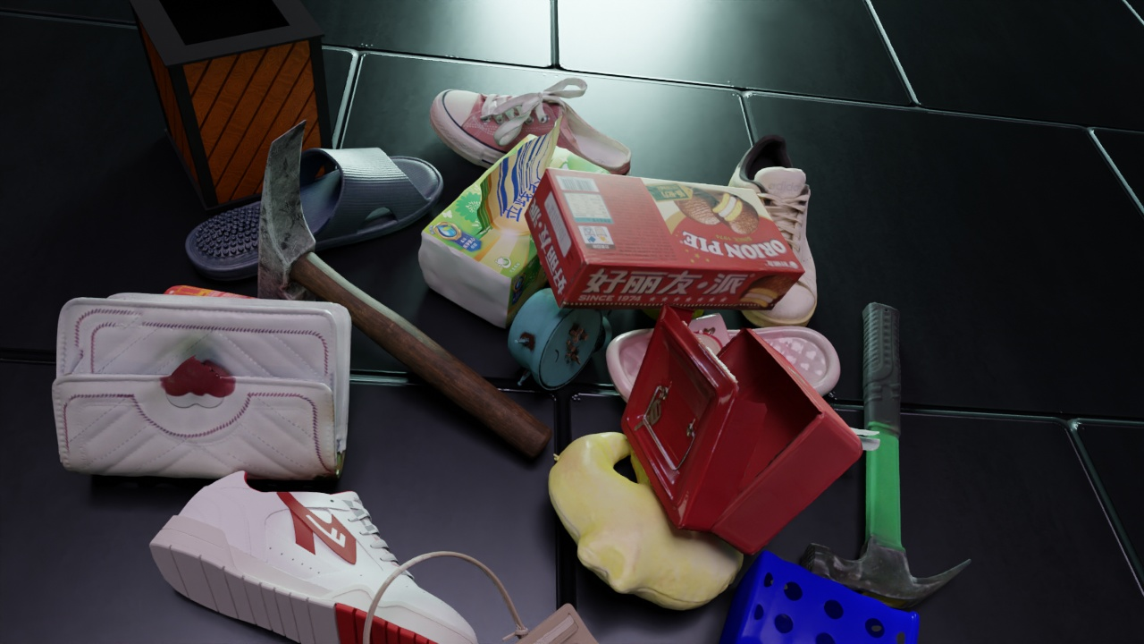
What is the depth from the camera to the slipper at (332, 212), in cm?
80.8
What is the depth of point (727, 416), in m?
0.574
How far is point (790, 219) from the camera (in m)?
0.809
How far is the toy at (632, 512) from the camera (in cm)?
64.0
